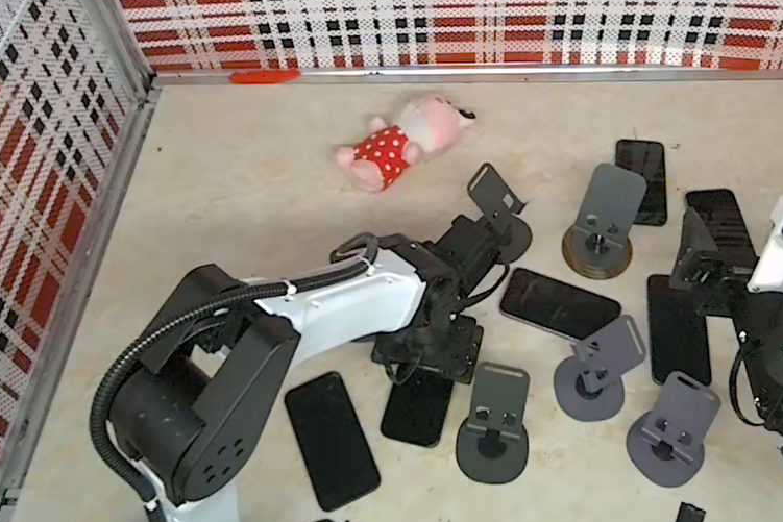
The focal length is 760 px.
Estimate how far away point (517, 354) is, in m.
0.930
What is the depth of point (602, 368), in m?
0.852
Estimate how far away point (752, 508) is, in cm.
81.8
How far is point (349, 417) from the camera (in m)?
0.884
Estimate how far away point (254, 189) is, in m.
1.094
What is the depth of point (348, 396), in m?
0.894
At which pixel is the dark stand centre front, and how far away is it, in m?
(491, 447), 0.859 m
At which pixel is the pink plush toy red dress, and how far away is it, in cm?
(420, 126), 106.9 cm
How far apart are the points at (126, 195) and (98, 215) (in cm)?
7.1
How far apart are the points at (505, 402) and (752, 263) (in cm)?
29.5
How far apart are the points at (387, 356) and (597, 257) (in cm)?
33.2
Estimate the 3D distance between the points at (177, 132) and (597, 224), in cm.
65.0
